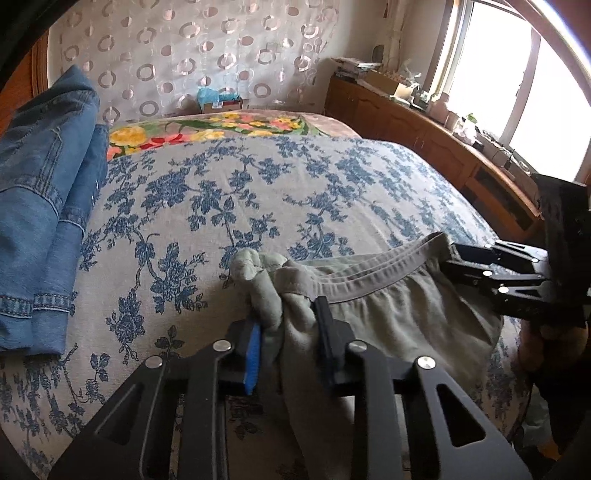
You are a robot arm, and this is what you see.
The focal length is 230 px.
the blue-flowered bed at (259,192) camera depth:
8.2 inches
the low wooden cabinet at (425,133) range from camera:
42.8 inches
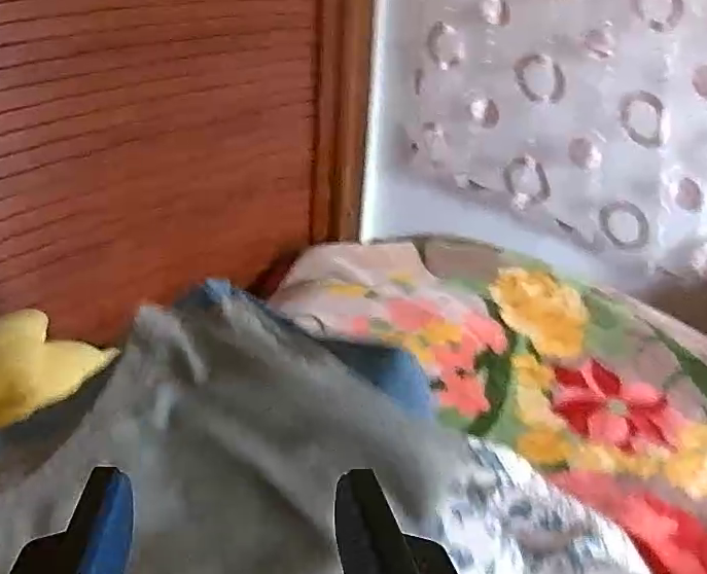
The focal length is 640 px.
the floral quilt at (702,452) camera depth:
31.1 inches
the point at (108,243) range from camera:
33.1 inches
